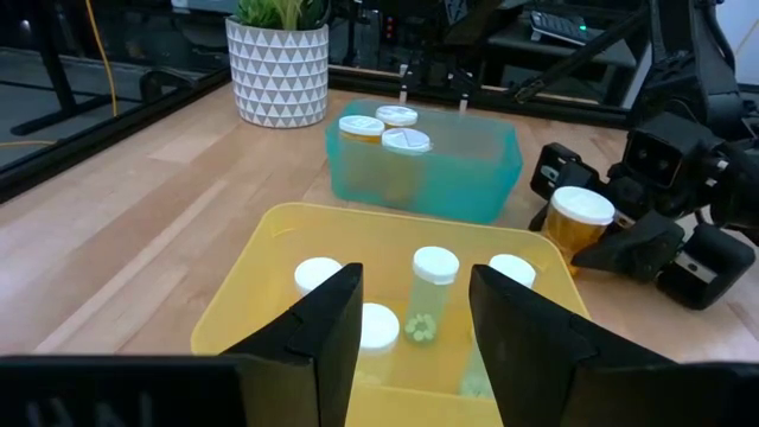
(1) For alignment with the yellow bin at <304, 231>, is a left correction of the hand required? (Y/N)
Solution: Y
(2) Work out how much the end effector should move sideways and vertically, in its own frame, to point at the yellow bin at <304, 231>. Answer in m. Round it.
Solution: 0.06 left and 0.04 down
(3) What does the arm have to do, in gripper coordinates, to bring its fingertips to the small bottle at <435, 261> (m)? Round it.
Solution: 0.02 right, 0.05 down and 0.11 forward
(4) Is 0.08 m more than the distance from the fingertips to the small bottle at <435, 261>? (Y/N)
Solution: N
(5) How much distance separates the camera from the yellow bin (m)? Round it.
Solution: 0.26
